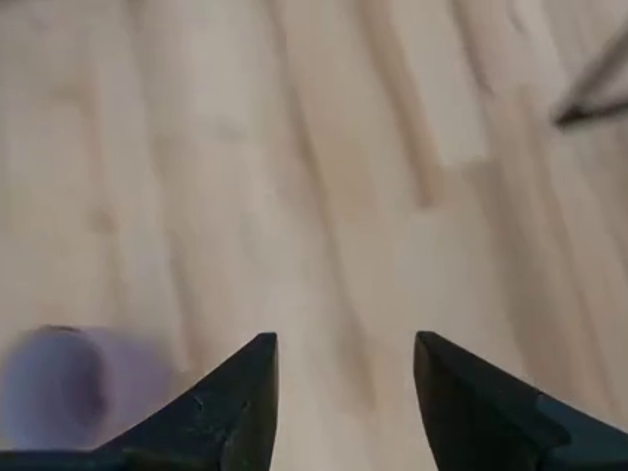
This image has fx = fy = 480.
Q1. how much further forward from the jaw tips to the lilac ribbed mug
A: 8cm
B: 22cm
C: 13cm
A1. B: 22cm

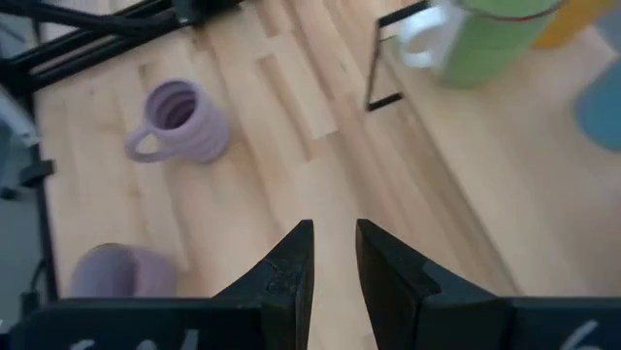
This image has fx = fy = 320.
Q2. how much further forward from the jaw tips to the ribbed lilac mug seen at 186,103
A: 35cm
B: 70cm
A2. A: 35cm

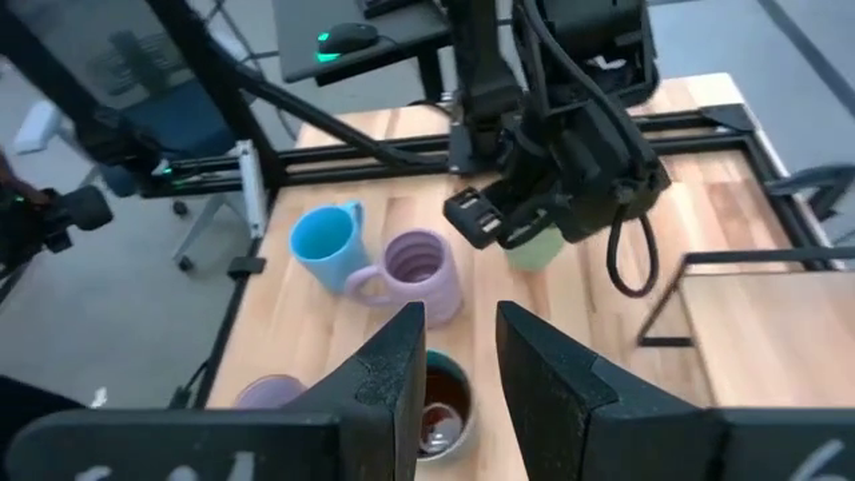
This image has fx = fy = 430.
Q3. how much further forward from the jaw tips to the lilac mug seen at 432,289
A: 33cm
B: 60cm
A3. A: 33cm

